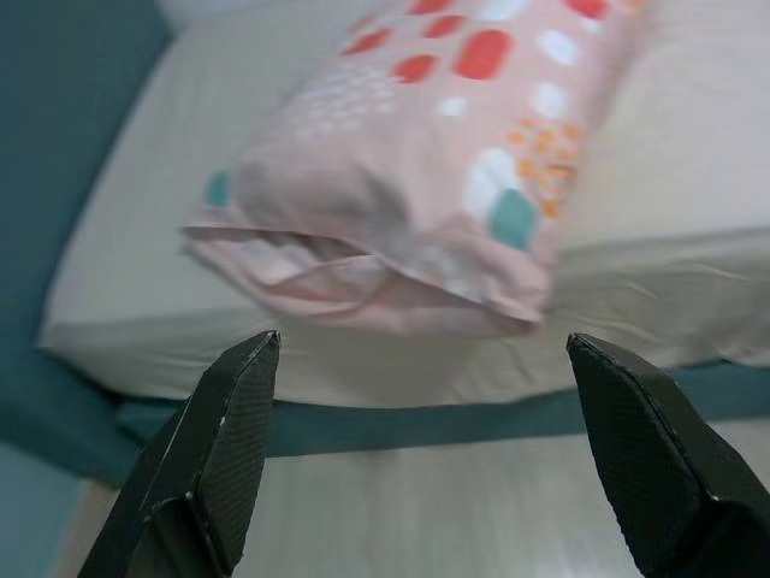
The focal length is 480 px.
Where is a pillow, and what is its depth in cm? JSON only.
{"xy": [394, 201], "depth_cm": 43.5}
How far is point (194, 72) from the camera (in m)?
0.917
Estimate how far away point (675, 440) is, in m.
0.075
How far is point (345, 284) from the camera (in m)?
0.472
